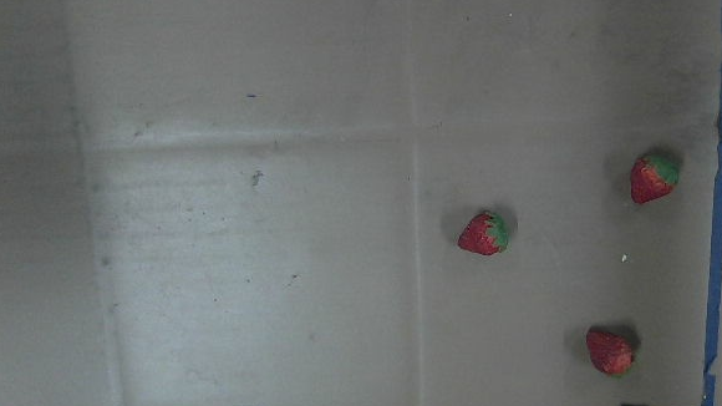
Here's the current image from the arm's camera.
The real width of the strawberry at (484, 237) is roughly 1.3 in.
